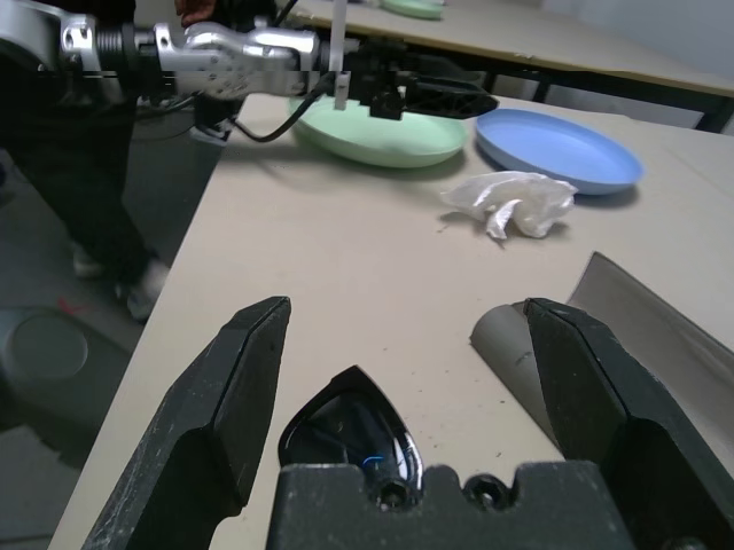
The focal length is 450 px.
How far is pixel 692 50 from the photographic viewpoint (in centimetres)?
167.8

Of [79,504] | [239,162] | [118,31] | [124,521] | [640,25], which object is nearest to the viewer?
[124,521]

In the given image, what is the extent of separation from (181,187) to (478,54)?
1.112m

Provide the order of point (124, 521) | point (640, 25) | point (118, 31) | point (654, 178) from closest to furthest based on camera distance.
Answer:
point (124, 521) → point (118, 31) → point (654, 178) → point (640, 25)

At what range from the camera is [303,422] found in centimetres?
19.2

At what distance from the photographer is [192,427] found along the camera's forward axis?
0.074 meters

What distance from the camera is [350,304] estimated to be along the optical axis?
0.880 ft

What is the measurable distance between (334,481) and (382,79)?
1.121ft

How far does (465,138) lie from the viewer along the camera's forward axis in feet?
1.558

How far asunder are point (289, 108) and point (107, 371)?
309 millimetres

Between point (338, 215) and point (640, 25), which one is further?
point (640, 25)

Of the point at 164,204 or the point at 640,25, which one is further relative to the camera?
the point at 640,25

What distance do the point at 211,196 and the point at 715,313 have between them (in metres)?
0.387

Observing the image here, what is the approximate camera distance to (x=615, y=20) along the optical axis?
193.6 cm

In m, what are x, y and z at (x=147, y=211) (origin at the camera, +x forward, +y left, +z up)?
(1.480, 0.707, 0.198)

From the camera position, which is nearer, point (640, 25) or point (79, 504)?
point (79, 504)

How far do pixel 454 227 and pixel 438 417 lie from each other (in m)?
0.182

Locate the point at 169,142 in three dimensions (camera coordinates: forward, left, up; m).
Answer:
(1.884, 0.810, 0.541)

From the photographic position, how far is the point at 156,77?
32.6 centimetres

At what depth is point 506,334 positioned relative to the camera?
0.807ft

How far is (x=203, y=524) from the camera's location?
0.078m

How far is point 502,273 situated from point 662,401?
9.97 inches

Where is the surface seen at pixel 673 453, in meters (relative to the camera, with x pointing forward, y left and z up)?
(0.070, -0.049, -0.029)
